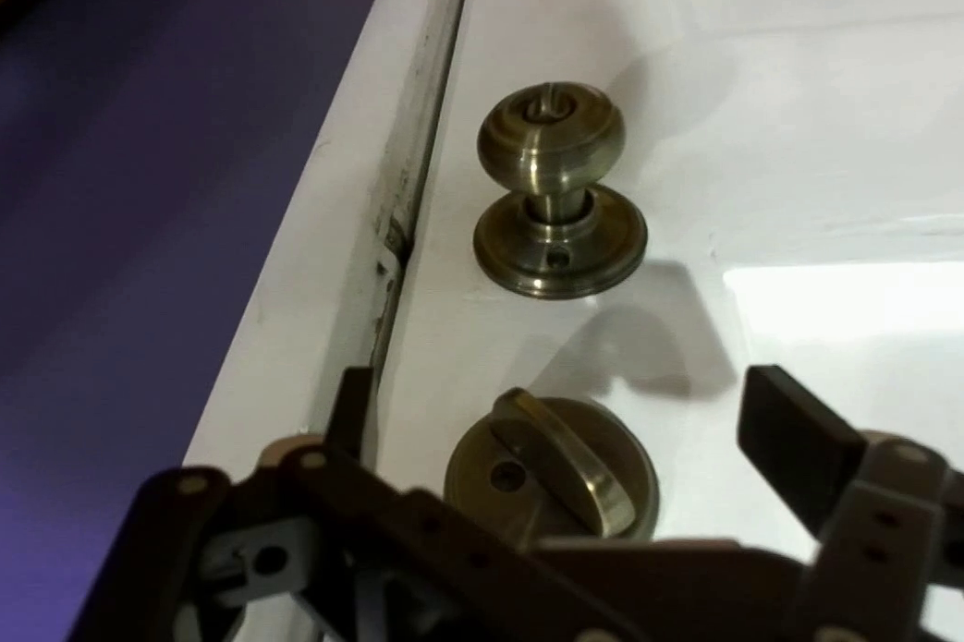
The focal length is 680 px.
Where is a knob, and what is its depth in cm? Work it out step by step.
Position in the image: (553, 153)
Edges: (527, 88), (573, 296)
Size in the image = √((573 - 527)² + (296 - 88)²) = 213 px
Physical size ≈ 7.7 cm
Depth = focal length × physical size / size in the image = 680 × 7.7 / 213 = 24.6 cm
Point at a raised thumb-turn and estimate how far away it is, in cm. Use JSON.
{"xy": [564, 462], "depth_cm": 18.1}
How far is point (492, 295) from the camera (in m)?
0.261
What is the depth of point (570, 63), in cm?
37.1
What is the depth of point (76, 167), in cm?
37.9
